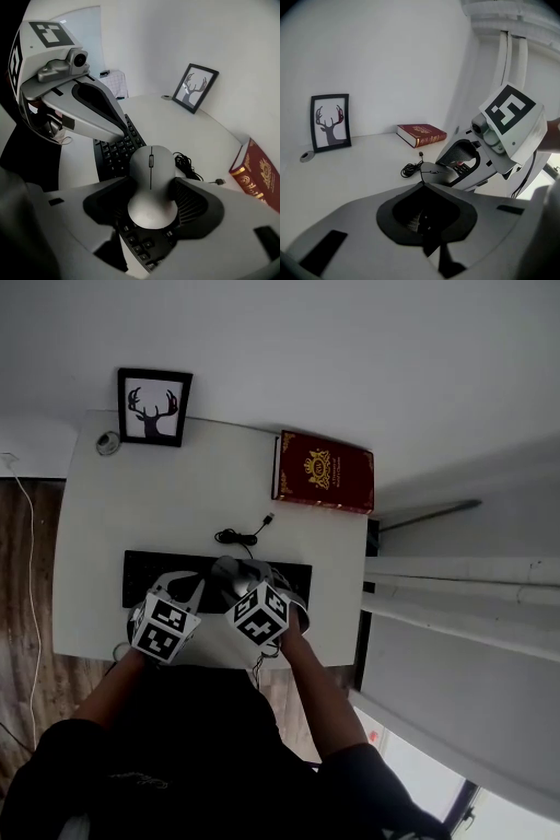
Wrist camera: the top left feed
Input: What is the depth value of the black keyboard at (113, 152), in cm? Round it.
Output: Depth: 20 cm.
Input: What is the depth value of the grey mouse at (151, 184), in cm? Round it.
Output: Depth: 9 cm.
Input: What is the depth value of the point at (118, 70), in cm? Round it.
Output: Depth: 143 cm.
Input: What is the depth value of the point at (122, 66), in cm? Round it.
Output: Depth: 115 cm.
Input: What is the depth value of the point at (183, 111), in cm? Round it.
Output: Depth: 31 cm.
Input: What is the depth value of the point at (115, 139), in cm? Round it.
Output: Depth: 11 cm.
